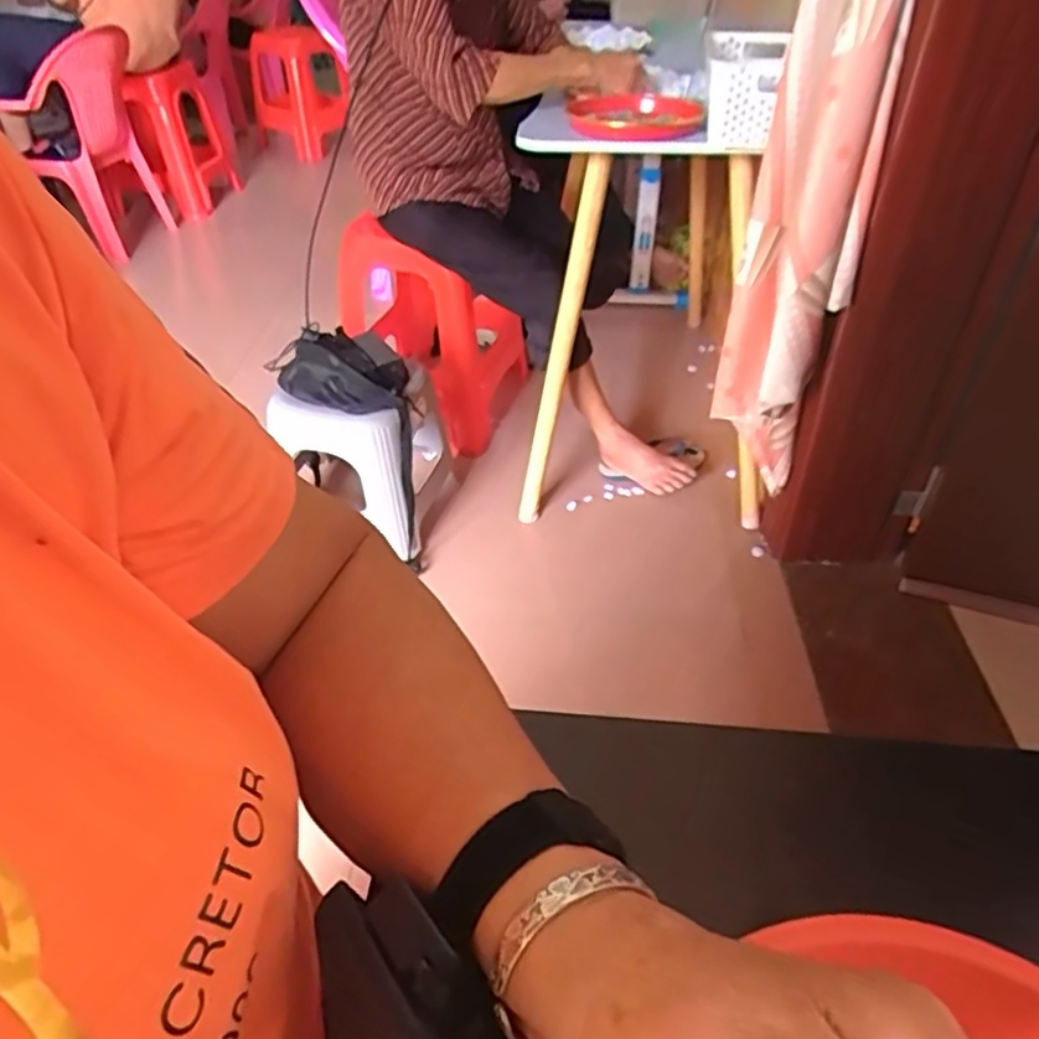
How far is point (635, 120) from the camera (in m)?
1.21
